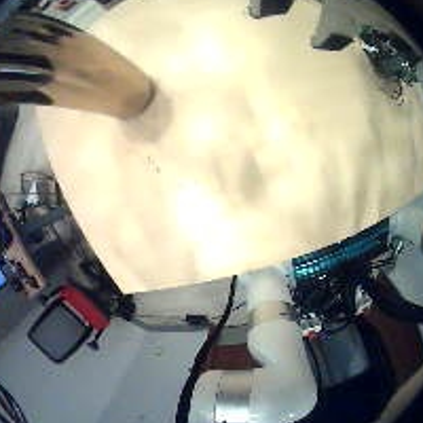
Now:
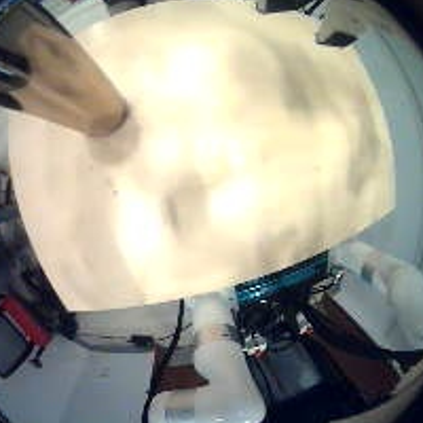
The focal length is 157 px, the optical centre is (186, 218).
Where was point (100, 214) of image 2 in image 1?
[146, 194]
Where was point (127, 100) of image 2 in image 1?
[152, 78]
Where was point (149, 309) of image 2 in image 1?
[201, 289]
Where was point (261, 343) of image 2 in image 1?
[316, 324]
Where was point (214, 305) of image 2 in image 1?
[270, 282]
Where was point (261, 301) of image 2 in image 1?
[318, 277]
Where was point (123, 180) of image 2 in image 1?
[164, 157]
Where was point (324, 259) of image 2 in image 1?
[385, 228]
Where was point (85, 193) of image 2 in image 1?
[129, 176]
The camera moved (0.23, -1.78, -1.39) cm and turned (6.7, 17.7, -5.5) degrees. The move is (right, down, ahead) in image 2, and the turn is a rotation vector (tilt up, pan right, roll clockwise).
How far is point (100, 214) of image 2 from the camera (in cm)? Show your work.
In image 1: (146, 194)
Lens distortion: too large to triangulate
Depth by eye: about 29.4 cm
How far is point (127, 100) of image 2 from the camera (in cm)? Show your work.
In image 1: (152, 78)
Lens distortion: too large to triangulate
Depth by eye: about 24.2 cm
